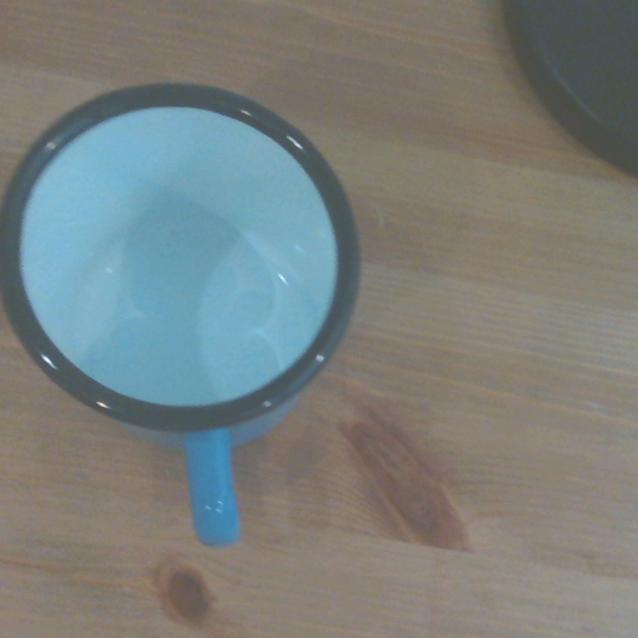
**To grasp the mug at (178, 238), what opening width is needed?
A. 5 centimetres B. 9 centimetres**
B

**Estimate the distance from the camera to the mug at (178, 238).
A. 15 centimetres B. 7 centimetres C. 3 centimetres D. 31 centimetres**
D

